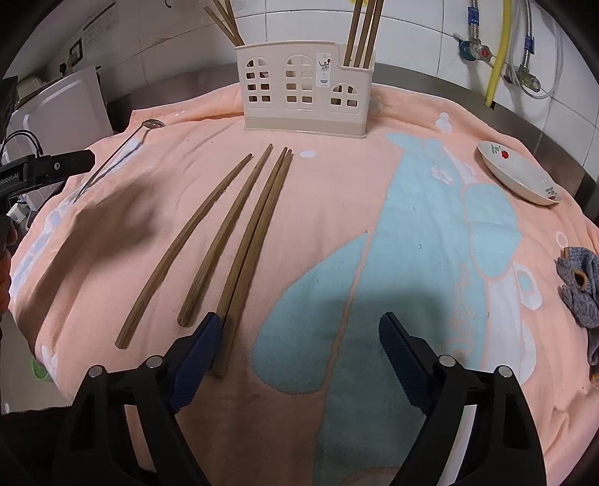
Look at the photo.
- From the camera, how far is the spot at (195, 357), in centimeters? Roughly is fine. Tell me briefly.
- The spot at (195, 357) is at a depth of 8 centimeters.
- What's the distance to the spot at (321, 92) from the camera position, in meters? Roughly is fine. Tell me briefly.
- The range from the camera to the spot at (321, 92) is 0.25 meters.
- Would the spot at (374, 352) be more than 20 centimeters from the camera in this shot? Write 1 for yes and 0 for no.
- 0
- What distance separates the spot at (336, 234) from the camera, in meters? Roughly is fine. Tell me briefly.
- The spot at (336, 234) lies at roughly 0.17 meters from the camera.
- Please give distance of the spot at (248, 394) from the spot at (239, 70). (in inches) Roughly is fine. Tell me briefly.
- The spot at (248, 394) and the spot at (239, 70) are 15 inches apart.
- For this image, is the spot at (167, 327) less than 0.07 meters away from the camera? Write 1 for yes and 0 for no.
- 0
